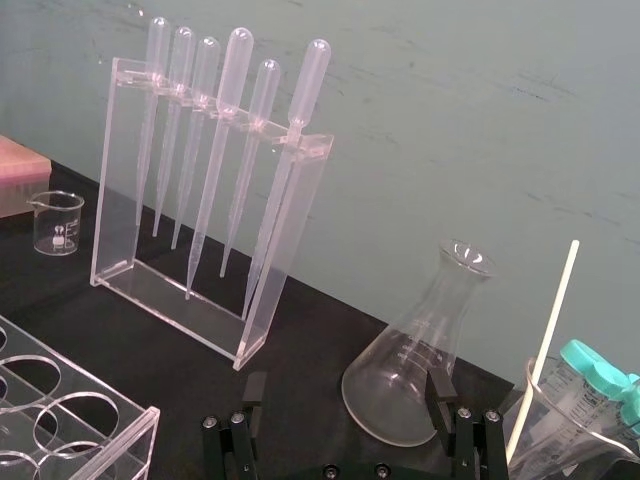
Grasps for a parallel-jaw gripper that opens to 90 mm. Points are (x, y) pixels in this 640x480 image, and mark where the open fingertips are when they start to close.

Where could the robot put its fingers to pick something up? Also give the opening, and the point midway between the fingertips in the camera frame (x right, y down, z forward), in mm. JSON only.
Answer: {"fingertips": [[14, 227], [95, 230]], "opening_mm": 62, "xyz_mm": [-247, -16, 361]}

